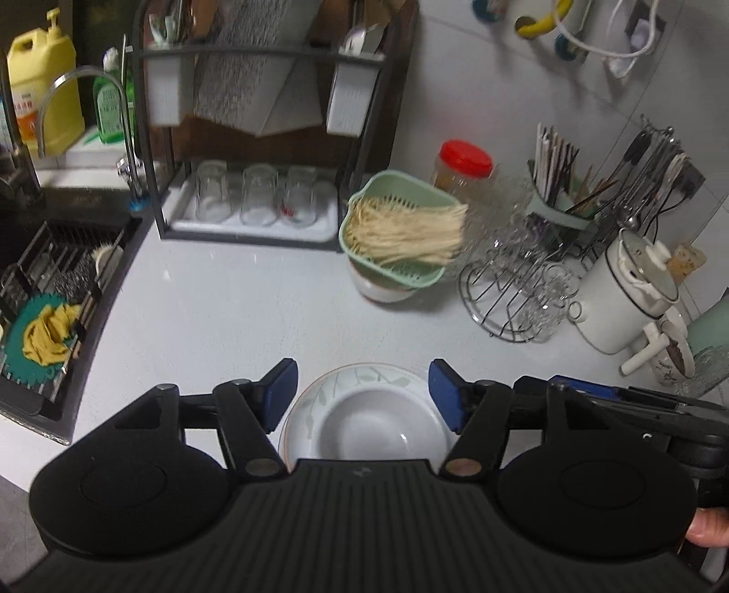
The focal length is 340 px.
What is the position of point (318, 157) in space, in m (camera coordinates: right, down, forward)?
(-0.068, -0.192, 0.483)

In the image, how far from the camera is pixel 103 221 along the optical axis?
1.488 feet

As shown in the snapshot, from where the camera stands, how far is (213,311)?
408 millimetres

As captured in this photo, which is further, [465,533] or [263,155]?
[263,155]

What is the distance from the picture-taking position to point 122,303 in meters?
0.38

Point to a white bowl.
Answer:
(369, 429)

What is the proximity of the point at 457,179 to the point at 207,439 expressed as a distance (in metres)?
0.49

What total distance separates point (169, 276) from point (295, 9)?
373mm

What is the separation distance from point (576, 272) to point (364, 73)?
2.051 ft

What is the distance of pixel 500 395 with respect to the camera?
9.2cm

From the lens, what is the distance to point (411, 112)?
0.50 metres

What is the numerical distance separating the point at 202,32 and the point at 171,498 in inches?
16.58

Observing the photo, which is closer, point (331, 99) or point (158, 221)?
point (331, 99)

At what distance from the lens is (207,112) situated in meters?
0.34

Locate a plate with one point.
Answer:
(360,379)

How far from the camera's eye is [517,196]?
1.710ft

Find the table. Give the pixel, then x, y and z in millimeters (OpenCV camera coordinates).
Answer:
(219, 319), at (-182, 43, 403)

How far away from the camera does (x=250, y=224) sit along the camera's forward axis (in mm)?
505

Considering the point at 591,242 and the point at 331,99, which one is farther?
the point at 591,242

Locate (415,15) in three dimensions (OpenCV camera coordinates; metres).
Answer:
(0.074, -0.385, 0.369)
